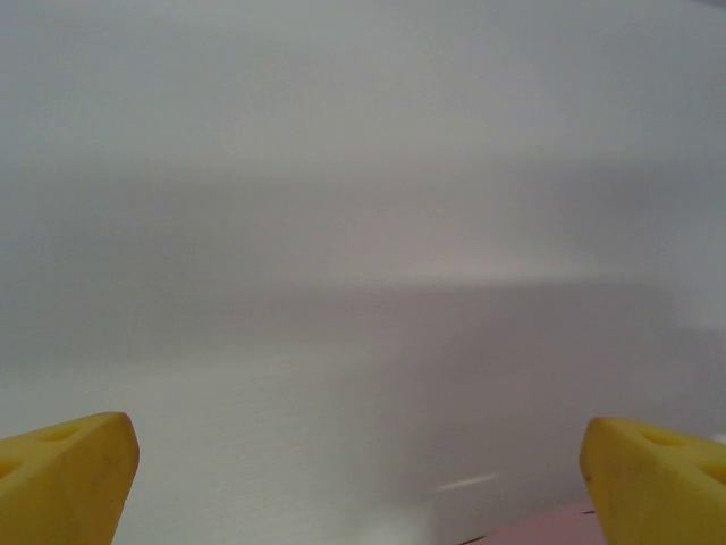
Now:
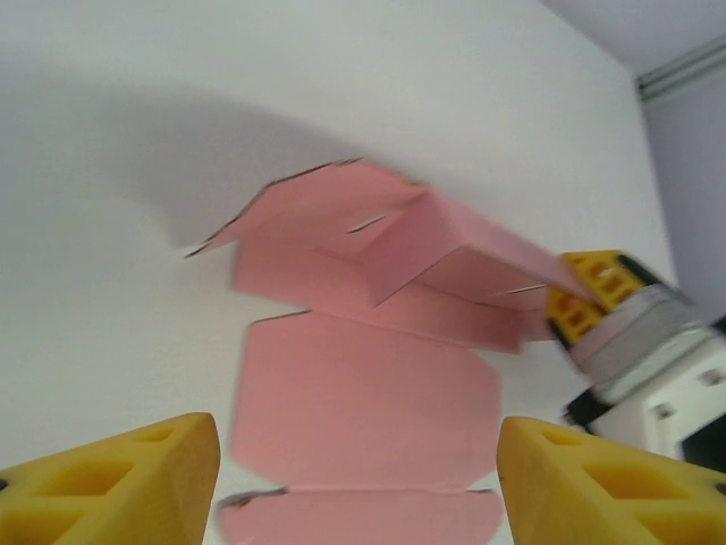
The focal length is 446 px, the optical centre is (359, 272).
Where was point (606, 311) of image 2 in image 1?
out of view
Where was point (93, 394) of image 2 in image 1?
[281, 500]
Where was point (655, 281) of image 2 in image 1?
out of view
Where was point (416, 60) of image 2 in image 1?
[512, 102]
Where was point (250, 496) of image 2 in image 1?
out of view
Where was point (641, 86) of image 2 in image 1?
out of view
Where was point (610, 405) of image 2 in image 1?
moved
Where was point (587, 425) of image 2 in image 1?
on the gripper
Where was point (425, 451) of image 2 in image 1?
hidden
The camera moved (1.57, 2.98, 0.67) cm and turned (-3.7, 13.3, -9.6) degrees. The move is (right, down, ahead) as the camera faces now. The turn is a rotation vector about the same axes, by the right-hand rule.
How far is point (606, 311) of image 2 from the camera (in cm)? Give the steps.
In image 1: out of view, so can't triangulate
Estimated depth ≈ 22.8 cm
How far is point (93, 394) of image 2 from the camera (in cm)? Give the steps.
In image 1: (281, 500)
Lens distortion: small
Corrected for the turn = (281, 500) rotated by (3.7, -13.3, 9.6) degrees = (135, 456)
Shift in y = 456 - 394 = 62 px
Pixels from centre = 456 - 272 = 184 px
Depth = (focal length · move down - pixels from centre · move ahead) / shift = (446 · 2.98 - 184 · 0.67) / 62 = (1329.08 - 123.28) / 62 = 1205.8 / 62 = 19.4 cm
